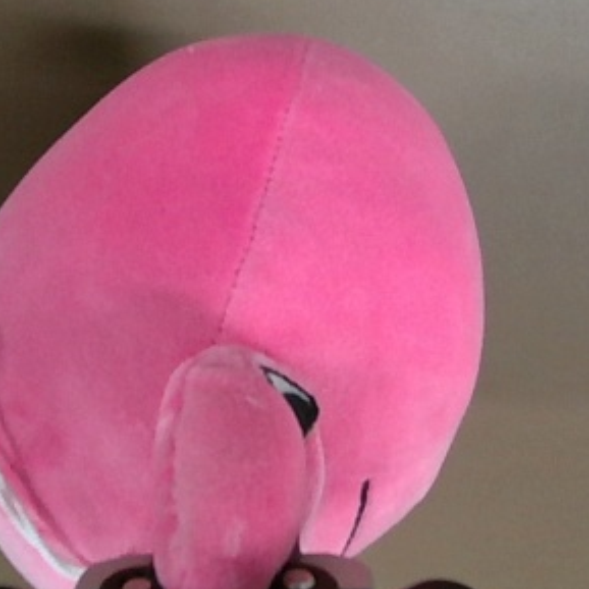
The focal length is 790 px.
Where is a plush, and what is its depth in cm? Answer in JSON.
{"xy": [204, 369], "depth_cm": 13.8}
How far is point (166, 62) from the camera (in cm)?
19.5
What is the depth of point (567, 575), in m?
0.564
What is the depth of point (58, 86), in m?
0.456
